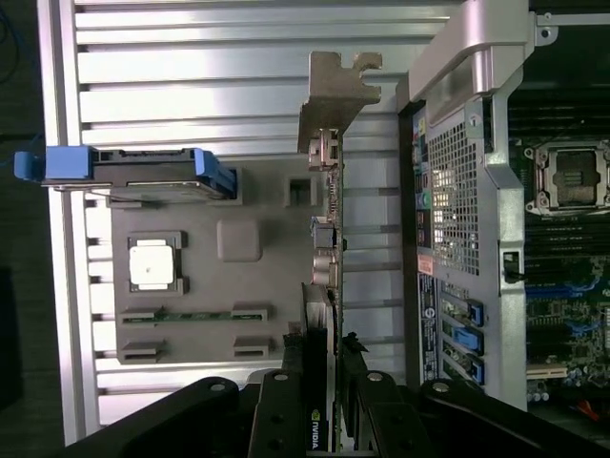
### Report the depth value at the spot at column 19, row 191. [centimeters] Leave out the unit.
127.7

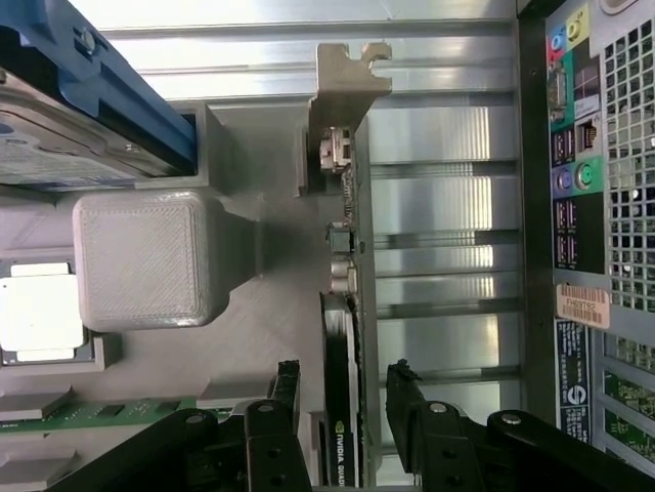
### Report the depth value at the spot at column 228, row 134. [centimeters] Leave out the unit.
21.6

